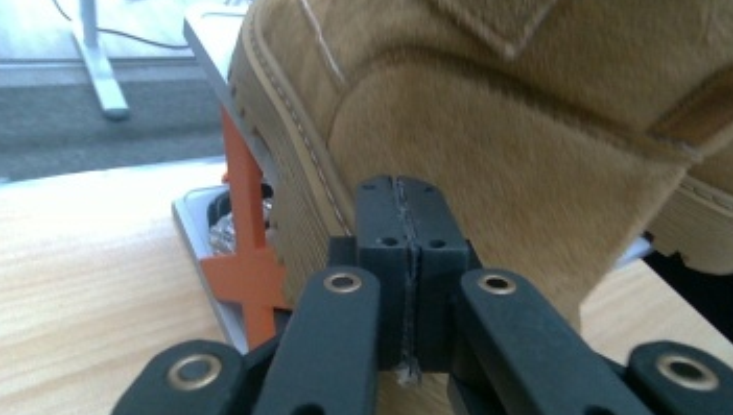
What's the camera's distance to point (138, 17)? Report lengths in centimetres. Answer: 175.5 centimetres
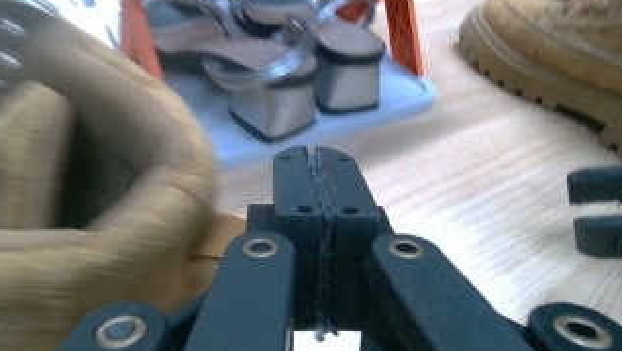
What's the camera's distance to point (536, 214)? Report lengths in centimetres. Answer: 31.2 centimetres
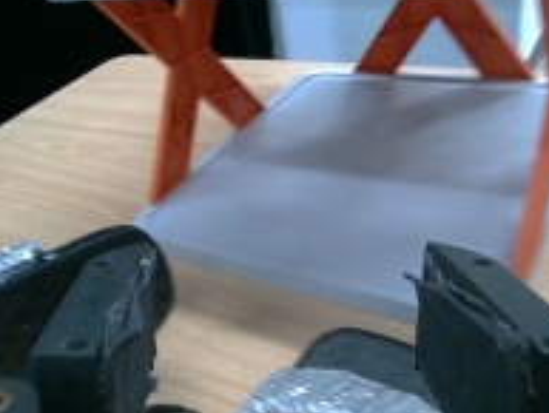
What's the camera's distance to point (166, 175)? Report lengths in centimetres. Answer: 42.4 centimetres
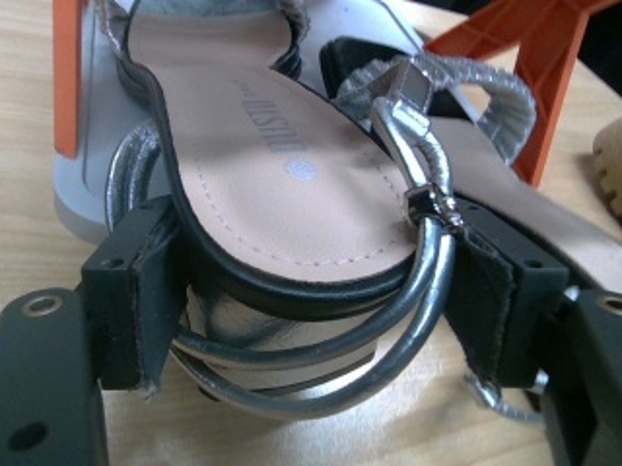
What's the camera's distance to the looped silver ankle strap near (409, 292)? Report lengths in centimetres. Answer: 8.2 centimetres
